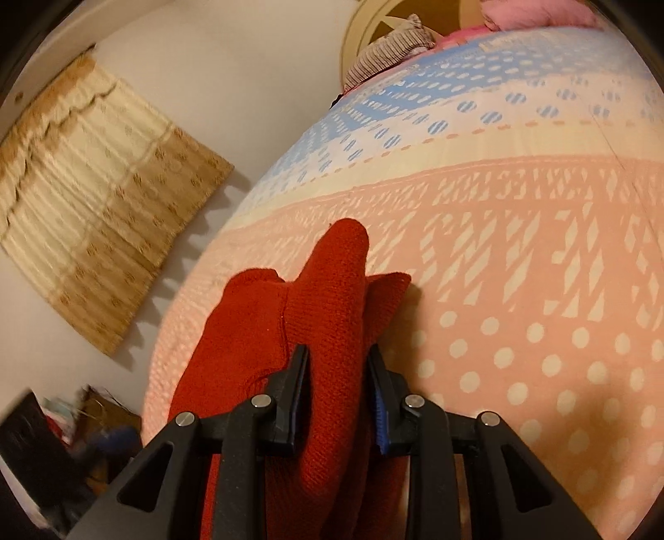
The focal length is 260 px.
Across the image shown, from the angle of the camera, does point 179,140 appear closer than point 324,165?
No

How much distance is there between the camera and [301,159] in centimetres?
60.6

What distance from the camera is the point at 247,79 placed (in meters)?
1.425

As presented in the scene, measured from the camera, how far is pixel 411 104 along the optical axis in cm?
36.4

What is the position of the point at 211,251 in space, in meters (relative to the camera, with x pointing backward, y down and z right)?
(-0.690, -0.104, -0.363)

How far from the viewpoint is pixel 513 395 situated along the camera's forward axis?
0.079m

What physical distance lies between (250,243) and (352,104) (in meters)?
0.688

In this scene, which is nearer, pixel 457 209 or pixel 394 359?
pixel 394 359

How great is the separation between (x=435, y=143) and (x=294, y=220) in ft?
0.714

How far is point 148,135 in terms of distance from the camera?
108.5 centimetres

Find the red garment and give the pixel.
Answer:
[332,291]

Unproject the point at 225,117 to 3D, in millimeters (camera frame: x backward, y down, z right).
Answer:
(-1405, -1197, -772)

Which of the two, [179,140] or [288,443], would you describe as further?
[179,140]

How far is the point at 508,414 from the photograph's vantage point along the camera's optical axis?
0.076m

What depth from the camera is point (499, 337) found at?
0.321ft

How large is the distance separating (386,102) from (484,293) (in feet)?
1.873

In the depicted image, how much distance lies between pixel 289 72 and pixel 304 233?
2036 mm

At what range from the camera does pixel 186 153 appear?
1.274m
